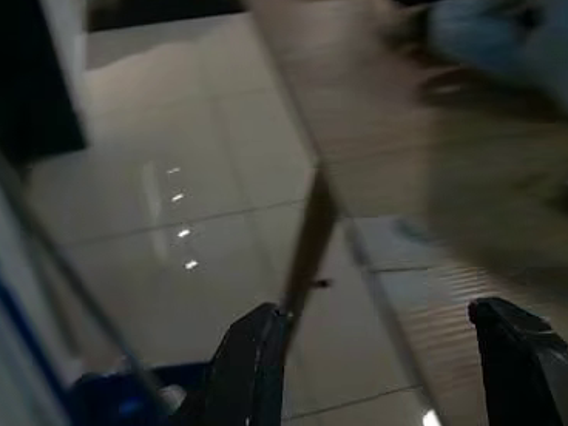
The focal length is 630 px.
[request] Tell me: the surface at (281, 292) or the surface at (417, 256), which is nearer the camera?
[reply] surface at (417, 256)
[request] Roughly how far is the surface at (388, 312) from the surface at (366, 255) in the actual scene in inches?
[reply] 1.1
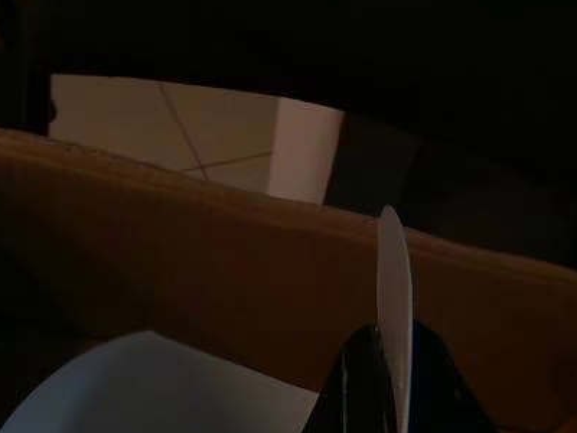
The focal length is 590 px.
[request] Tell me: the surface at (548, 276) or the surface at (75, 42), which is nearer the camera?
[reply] surface at (548, 276)
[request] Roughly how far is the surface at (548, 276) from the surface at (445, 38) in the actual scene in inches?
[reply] 6.6
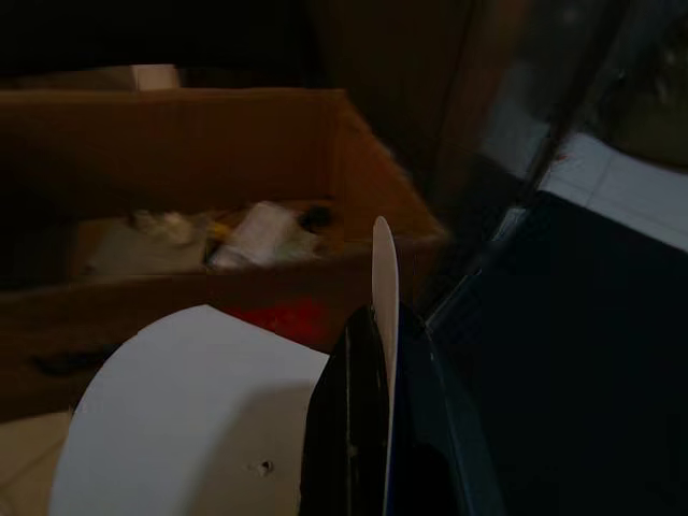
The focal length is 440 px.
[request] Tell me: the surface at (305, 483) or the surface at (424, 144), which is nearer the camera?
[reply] surface at (305, 483)
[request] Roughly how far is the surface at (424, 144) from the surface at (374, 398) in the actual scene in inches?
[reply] 23.5
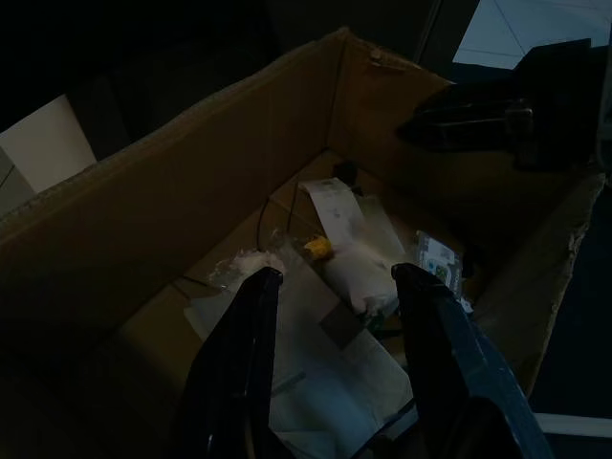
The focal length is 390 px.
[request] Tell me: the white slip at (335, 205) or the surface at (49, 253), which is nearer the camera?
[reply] surface at (49, 253)
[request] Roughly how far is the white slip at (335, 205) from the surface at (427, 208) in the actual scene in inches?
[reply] 5.5
